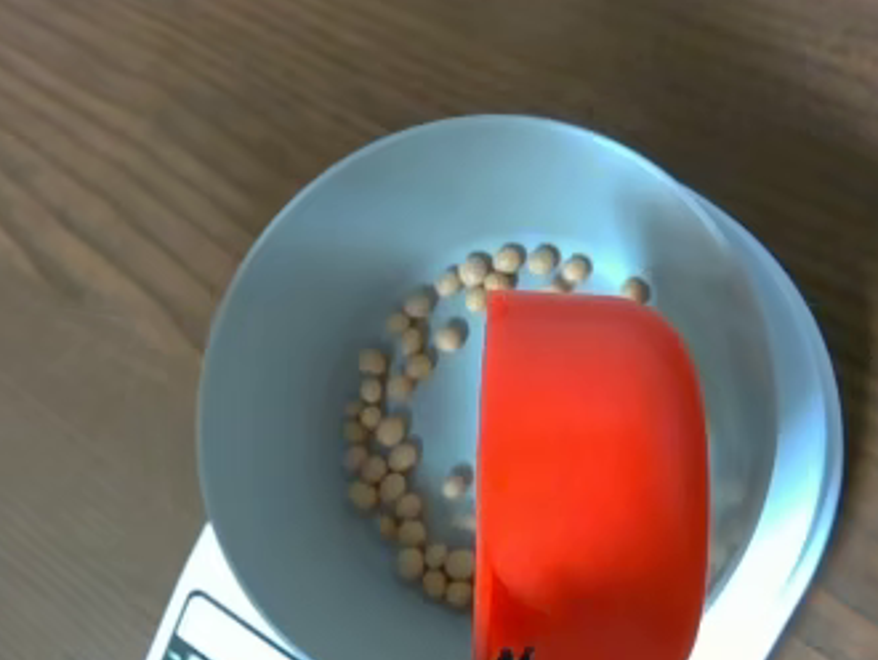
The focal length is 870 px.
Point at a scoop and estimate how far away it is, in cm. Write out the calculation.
Pixel: (591, 432)
Edges: (476, 499), (705, 505)
Size in pixels = sqrt((705 - 476)^2 + (505 - 499)^2) = 229 px
Physical size: about 3.0 cm
Distance from the camera = focal length * physical size / size in pixels = 870 * 3.0 / 229 = 11.4 cm
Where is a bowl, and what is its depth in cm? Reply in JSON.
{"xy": [474, 182], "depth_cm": 18.9}
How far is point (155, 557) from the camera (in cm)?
29.1
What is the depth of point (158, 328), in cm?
29.8
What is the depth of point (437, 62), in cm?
27.1
